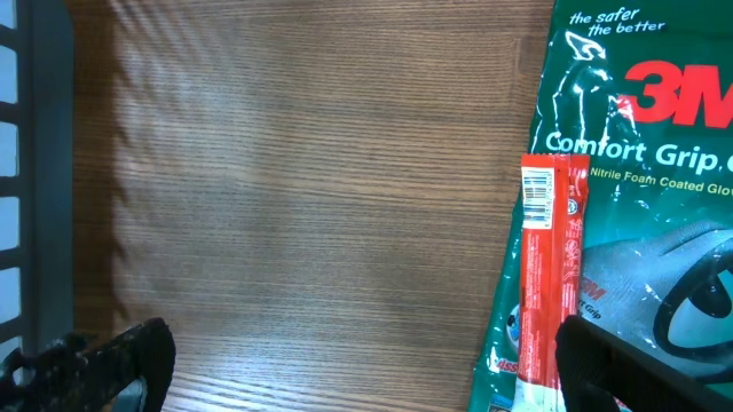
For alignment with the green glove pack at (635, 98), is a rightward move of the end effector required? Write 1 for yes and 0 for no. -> 1
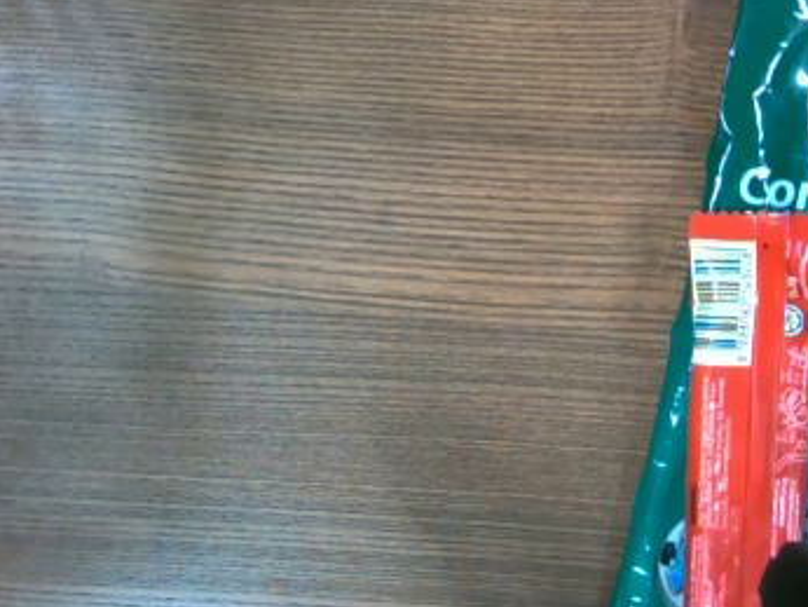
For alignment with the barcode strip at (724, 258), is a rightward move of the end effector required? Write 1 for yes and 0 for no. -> 1
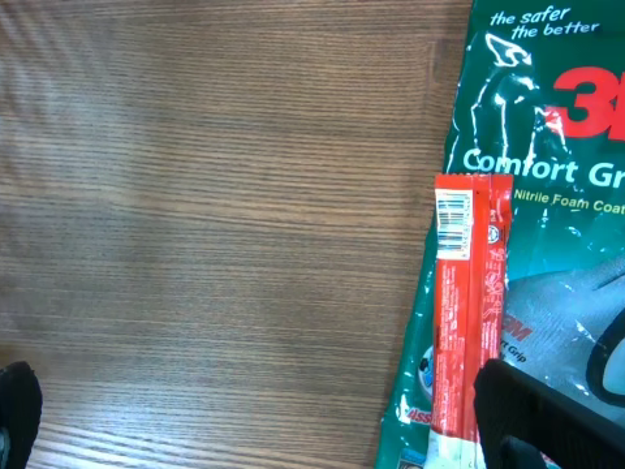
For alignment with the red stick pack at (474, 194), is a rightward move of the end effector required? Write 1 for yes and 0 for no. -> 1
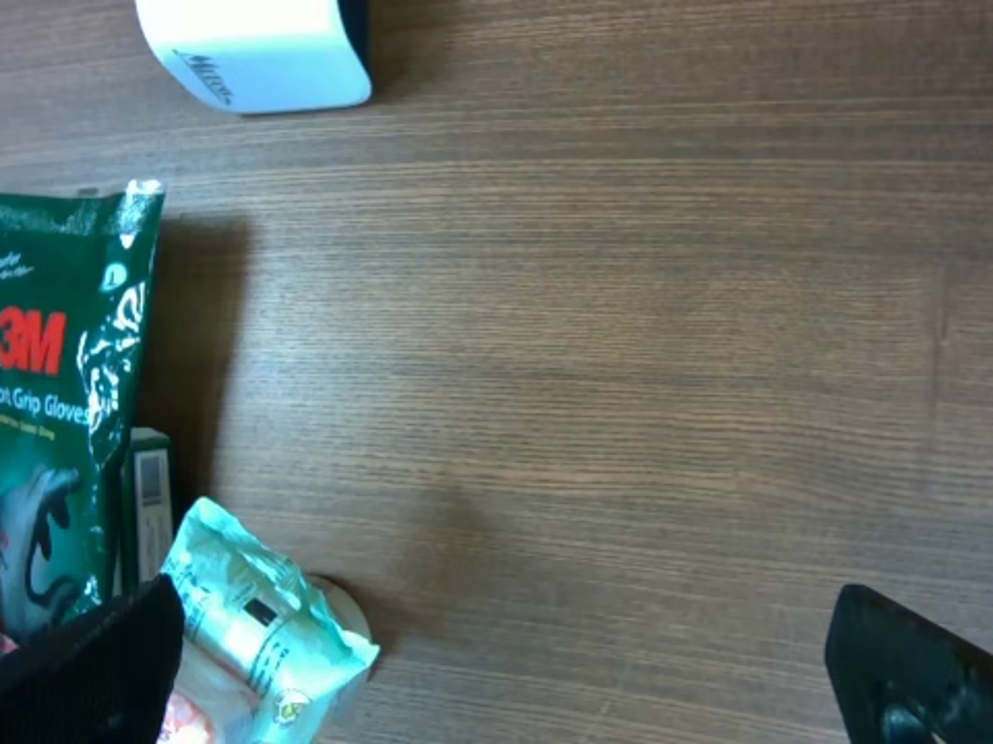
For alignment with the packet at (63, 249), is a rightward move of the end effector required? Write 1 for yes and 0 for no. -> 0
